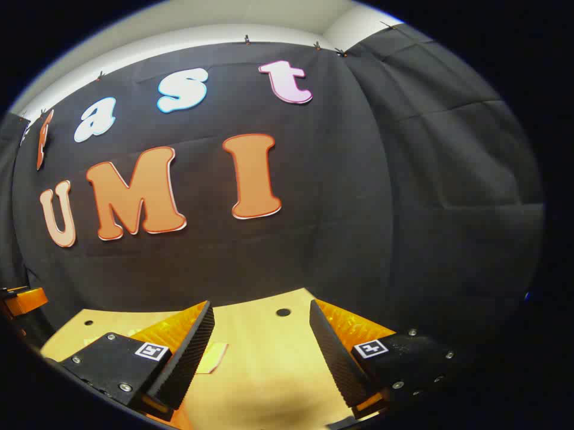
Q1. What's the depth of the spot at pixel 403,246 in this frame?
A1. 54.6 centimetres

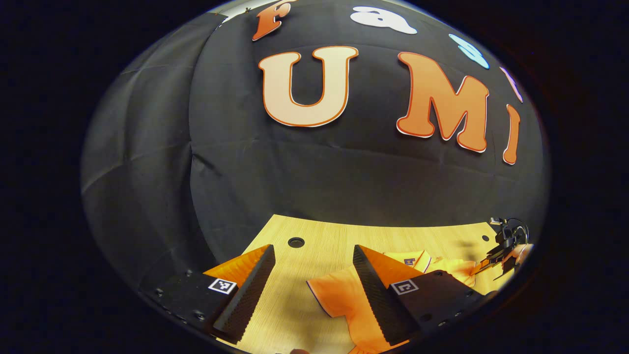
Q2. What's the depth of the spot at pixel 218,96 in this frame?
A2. 41.4 centimetres

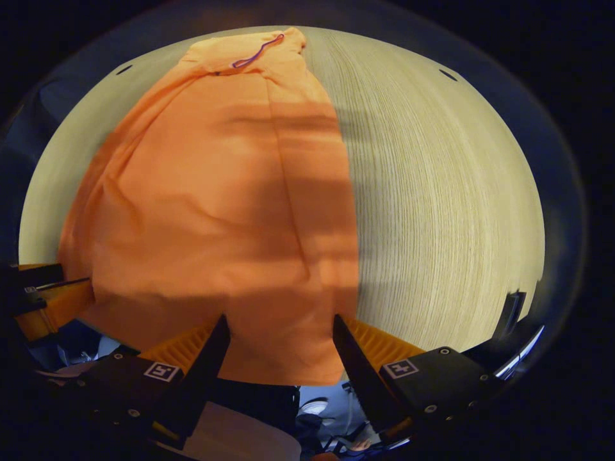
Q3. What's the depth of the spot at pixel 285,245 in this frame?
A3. 15.2 centimetres

